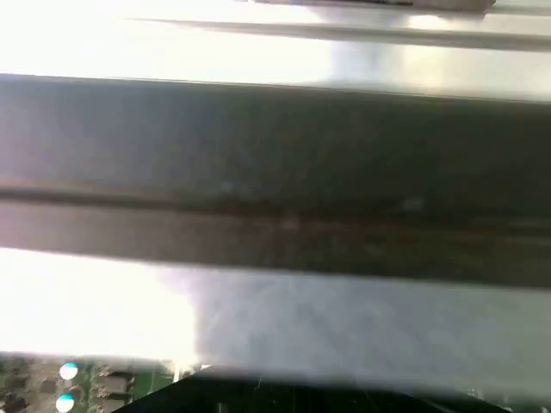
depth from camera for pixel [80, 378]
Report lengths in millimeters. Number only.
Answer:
168
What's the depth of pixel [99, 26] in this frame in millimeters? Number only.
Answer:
207
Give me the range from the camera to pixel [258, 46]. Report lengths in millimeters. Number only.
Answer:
205
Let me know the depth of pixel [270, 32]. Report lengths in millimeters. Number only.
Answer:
206
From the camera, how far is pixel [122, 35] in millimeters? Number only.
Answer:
206
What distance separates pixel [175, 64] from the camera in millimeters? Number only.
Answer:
204
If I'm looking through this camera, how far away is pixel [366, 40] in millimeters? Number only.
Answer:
203
